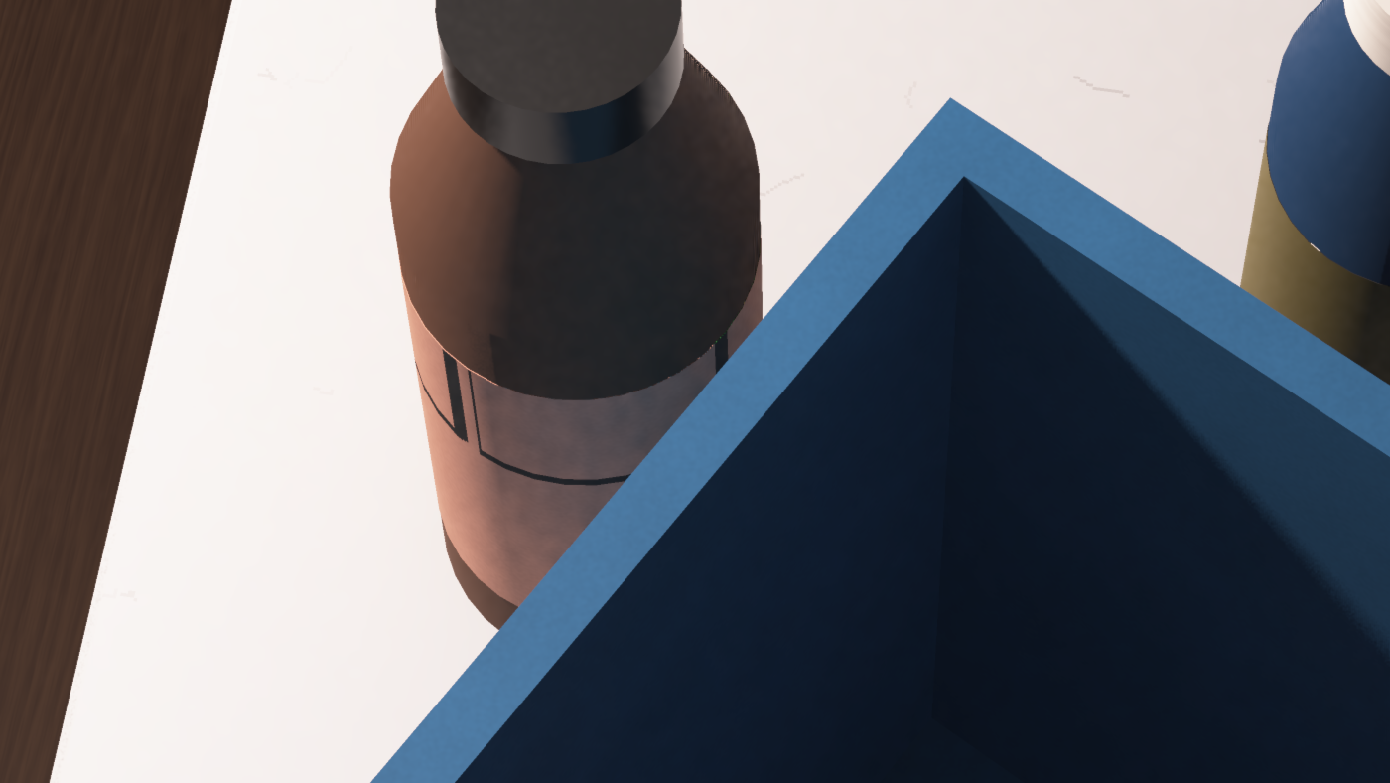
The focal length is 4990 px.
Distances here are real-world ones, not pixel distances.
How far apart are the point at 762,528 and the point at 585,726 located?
0.110 feet

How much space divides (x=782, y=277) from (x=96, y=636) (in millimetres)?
117

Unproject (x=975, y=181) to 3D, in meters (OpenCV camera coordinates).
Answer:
(0.032, -0.024, 0.573)

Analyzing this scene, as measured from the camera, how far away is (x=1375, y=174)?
648 millimetres

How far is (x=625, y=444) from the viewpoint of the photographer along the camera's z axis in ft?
2.179

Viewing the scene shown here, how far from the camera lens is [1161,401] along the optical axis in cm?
58.6

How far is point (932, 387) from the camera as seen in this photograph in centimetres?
61.6

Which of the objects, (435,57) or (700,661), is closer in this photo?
(700,661)

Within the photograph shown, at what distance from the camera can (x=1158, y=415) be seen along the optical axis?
1.934 ft

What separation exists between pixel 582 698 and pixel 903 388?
6.5 cm

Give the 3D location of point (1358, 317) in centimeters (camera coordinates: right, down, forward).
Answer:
(9.0, -1.0, 67.7)

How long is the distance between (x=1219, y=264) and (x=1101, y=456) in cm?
15.4

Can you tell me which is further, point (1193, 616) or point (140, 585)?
point (140, 585)

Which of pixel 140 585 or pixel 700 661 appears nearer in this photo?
pixel 700 661

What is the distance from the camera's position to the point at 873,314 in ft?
1.886

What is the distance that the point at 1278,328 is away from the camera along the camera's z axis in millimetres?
564

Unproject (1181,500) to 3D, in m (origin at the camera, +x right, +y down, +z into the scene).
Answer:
(0.059, 0.013, 0.604)

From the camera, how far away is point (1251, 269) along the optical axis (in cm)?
70.1

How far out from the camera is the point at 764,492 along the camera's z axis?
1.902 ft

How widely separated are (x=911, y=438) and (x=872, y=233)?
58 mm
